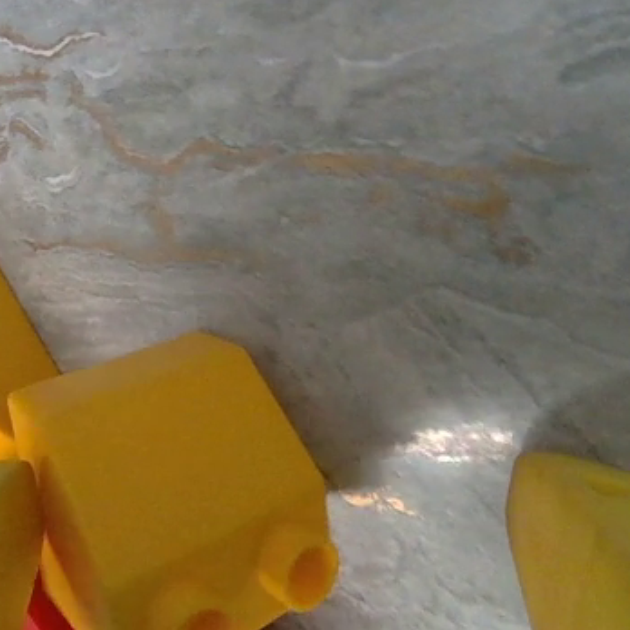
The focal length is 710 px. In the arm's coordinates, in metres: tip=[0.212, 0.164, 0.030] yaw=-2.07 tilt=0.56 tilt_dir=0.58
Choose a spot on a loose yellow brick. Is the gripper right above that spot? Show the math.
Loose yellow brick: pixel (167, 487)
Where the gripper would land: (276, 492)
Gap right in the image ≈ -0.009 m
Gap up in the image ≈ 0.004 m
Image right, in the arm's axes = (cos(yaw), sin(yaw)) = (cos(-2.07), sin(-2.07)) = (-0.479, -0.878)
Image up, in the arm's axes = (-sin(yaw), cos(yaw)) = (0.878, -0.479)
Move = gap right × image right + gap up × image up = -0.009 × (-0.479, -0.878) + 0.004 × (0.878, -0.479) = (0.008, 0.006) m
New position = tip + move = (0.212, 0.164) + (0.008, 0.006) = (0.220, 0.170) m
Distance to move = √(0.008² + 0.006²) = 0.010 m
Lined up (within 0.02 m)? 0.010 < 0.02, so yes
